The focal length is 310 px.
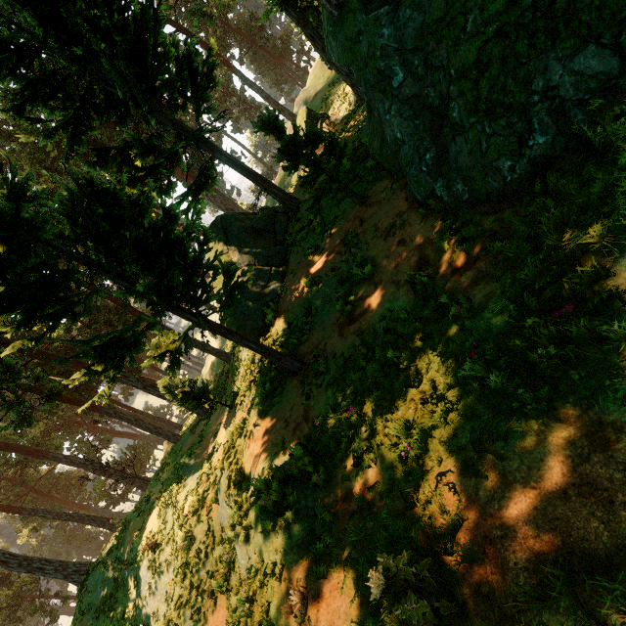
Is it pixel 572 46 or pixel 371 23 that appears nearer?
pixel 572 46

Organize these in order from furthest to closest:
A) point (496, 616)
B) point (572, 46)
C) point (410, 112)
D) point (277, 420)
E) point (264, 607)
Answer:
point (277, 420), point (410, 112), point (264, 607), point (572, 46), point (496, 616)

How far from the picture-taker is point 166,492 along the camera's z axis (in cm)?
1593

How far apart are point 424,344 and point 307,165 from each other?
668cm

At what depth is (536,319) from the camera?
3.25 metres

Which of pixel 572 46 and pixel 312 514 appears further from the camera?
pixel 312 514

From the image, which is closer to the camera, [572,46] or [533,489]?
[533,489]

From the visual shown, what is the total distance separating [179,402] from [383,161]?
13275mm

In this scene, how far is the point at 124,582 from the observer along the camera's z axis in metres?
15.5

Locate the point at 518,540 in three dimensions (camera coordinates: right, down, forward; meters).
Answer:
(1.77, 1.95, 2.69)

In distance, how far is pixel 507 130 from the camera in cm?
447

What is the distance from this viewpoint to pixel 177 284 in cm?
600

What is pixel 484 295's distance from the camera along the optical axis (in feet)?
14.6

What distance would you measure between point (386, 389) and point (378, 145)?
7.56 metres

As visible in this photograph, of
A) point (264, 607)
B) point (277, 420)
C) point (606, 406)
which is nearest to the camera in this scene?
point (606, 406)

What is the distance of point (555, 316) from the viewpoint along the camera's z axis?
3.29 m

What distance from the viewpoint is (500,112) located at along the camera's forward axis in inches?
177

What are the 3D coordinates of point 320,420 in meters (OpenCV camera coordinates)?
(0.15, 2.26, 6.60)

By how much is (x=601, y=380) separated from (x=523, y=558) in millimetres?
1715

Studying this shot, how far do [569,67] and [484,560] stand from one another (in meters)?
5.30

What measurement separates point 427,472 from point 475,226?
3884 mm

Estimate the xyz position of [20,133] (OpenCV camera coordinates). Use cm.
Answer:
(-2742, -1680, 2930)

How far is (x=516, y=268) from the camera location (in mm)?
3975
